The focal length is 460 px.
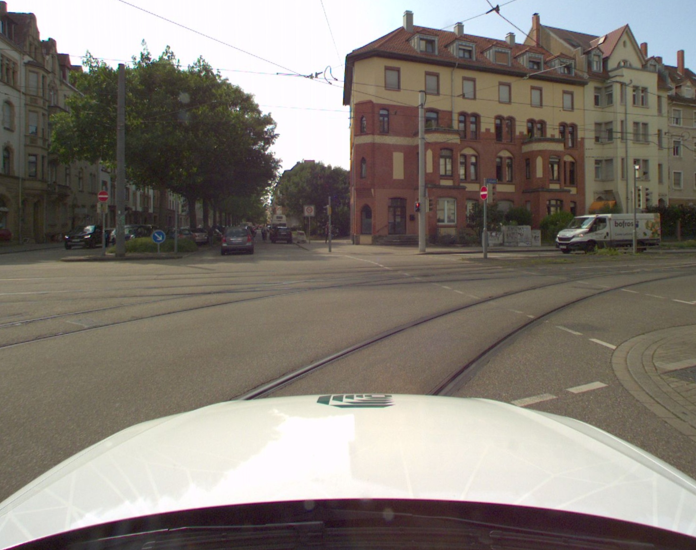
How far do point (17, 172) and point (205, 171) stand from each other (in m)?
14.6

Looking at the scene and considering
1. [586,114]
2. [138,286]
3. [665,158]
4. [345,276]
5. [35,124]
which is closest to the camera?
[138,286]

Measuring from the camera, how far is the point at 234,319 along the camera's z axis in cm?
745

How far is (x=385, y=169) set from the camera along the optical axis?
1347 inches

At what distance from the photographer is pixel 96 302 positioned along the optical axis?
9.33 meters

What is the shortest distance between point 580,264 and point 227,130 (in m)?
21.2

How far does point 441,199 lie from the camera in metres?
34.1

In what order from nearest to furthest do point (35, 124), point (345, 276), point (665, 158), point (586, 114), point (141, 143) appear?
point (345, 276) → point (141, 143) → point (35, 124) → point (586, 114) → point (665, 158)

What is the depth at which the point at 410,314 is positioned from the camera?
7.77 meters

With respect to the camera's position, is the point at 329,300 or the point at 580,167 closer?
the point at 329,300

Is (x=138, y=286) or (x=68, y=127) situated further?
(x=68, y=127)

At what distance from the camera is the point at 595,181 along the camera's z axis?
41.6 meters

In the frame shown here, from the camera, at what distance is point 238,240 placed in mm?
24698

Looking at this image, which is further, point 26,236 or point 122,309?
point 26,236

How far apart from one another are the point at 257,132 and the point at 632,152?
112 ft

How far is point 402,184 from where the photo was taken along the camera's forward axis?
1372 inches

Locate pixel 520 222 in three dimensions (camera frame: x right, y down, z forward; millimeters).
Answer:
(13935, -4245, 36701)

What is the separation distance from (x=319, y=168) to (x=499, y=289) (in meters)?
47.0

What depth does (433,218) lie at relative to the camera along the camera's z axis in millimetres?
33802

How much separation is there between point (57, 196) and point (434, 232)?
34721 millimetres

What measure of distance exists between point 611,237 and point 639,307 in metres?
19.3

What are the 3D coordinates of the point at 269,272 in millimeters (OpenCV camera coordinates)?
(-2546, -116, 15003)

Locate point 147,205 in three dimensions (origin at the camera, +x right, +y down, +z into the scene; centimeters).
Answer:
(-3386, -1166, 7662)
